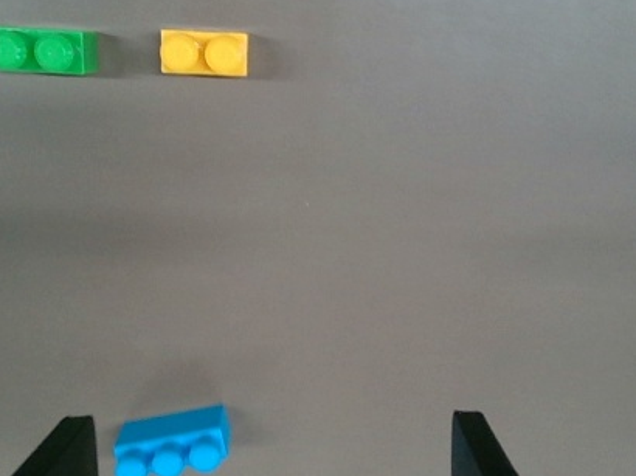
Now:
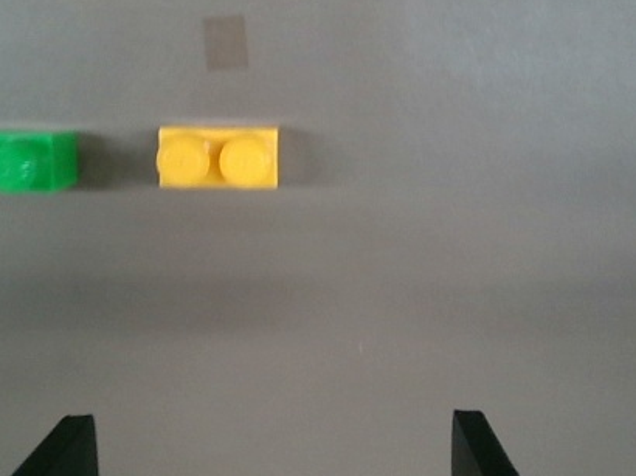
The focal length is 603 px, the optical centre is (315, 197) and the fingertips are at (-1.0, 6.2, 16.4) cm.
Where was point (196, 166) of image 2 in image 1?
[188, 57]
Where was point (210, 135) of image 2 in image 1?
[198, 36]
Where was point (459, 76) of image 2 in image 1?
[384, 1]
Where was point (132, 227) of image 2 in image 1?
[139, 105]
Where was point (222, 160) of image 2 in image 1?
[207, 53]
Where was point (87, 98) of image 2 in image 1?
[106, 7]
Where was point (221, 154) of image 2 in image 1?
[206, 49]
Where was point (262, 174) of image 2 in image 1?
[236, 64]
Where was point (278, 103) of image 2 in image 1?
[248, 16]
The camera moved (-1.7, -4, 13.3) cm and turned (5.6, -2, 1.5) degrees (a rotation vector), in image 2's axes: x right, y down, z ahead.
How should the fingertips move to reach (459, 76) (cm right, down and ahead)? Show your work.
In image 1: (384, 1)
Lens distortion: small
Without the rotation = (384, 1) rotated by (-5.6, 2, -1.5) degrees = (399, 62)
Shift in x = 399 − 459 = -60 px
Pixels from centre = 399 − 315 = 84 px
Depth = (focal length × move right − pixels from centre × move ahead) / shift = (603 × (-1.7) − 84 × 13.3) / (-60) = (-1025.1 − 1117.2) / (-60) = -2142.3 / (-60) = 35.7 cm
Right of the camera = (x − centre x) × depth / focal length = (459 − 315) × 35.7 / 603 = 8.5 cm
Down from the camera = (y − centre y) × depth / focal length = (76 − 197) × 35.7 / 603 = -7.2 cm
From the fingertips = (right, down, depth) − fingertips = (8.5, -7.2, 35.7) − (-1.0, 6.2, 16.4) = (9.5, -13.4, 19.3) cm
Would closing now pinch that exact spot? no
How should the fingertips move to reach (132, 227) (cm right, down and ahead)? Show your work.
In image 1: (139, 105)
Lens distortion: small
Without the rotation = (139, 105) rotated by (-5.6, 2, -1.5) degrees = (162, 169)
Shift in y = 169 − 227 = -58 px
Pixels from centre = 169 − 197 = -28 px
Depth = (focal length × move down − pixels from centre × move ahead) / shift = (603 × (-4) − (-28) × 13.3) / (-58) = (-2412 − (-372.4)) / (-58) = -2039.6 / (-58) = 35.2 cm
Right of the camera = (x − centre x) × depth / focal length = (132 − 315) × 35.2 / 603 = -10.7 cm
Down from the camera = (y − centre y) × depth / focal length = (227 − 197) × 35.2 / 603 = 1.8 cm
From the fingertips = (right, down, depth) − fingertips = (-10.7, 1.8, 35.2) − (-1.0, 6.2, 16.4) = (-9.7, -4.4, 18.8) cm
Would closing now pinch that exact spot? no
